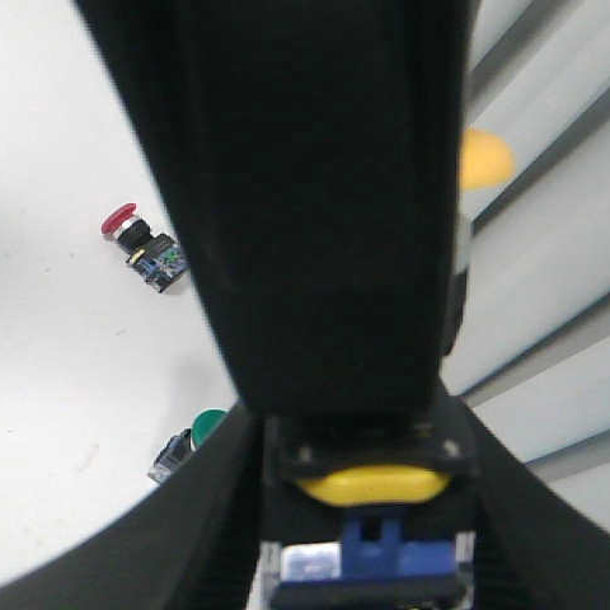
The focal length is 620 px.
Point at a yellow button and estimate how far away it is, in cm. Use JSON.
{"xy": [370, 484], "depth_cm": 8.5}
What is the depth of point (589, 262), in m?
0.474
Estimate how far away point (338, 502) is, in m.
0.085
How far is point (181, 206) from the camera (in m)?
0.065
